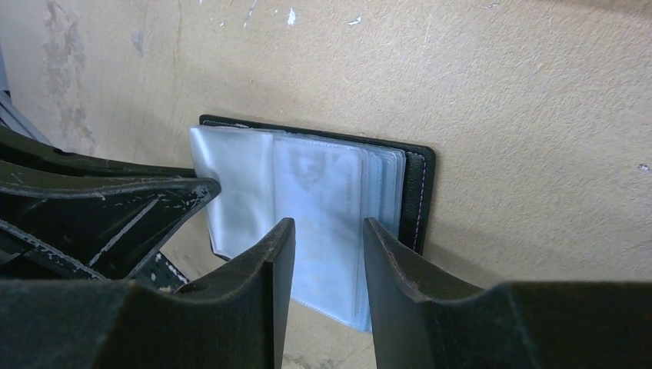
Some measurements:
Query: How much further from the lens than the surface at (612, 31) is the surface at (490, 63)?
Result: 2.0 centimeters
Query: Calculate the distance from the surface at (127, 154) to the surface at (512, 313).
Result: 34.0 centimeters
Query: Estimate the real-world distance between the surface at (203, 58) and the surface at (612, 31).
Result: 20.0 centimeters
